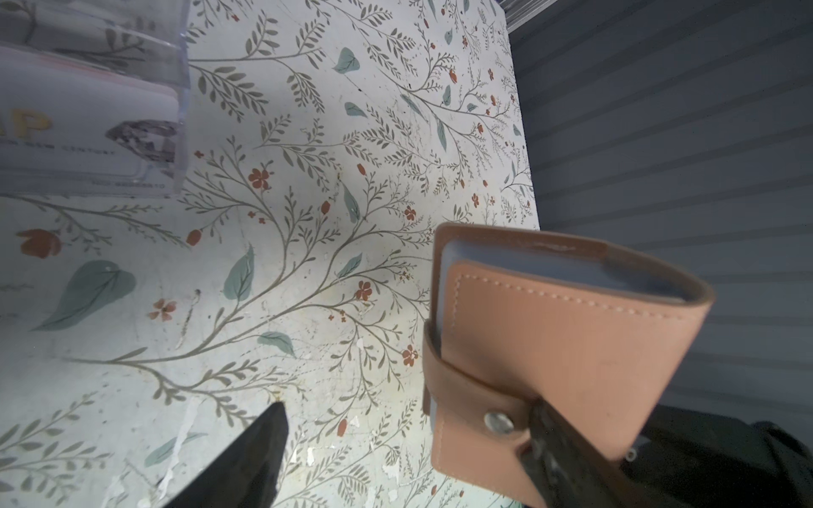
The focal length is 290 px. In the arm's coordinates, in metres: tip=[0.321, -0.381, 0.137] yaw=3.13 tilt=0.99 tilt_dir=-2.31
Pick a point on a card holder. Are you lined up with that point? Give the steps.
Card holder: pixel (549, 343)
Spot straight below the gripper: (266, 373)
Error right in the image ~ 0.020 m
Error up in the image ~ 0.024 m
Image right, in the arm's axes = (cos(yaw), sin(yaw)) = (cos(3.13), sin(3.13)) = (-1.000, 0.012)
Image up, in the arm's axes = (-sin(yaw), cos(yaw)) = (-0.012, -1.000)
Move = error right * image right + error up * image up = 0.020 * (-1.000, 0.012) + 0.024 * (-0.012, -1.000) = (-0.020, -0.024) m
Target = tip + move = (0.321, -0.381) + (-0.020, -0.024) = (0.301, -0.405) m
Distance to move = sqrt((-0.020)**2 + (-0.024)**2) = 0.031 m
Lined up (within 0.02 m)? 0.031 >= 0.02, so no
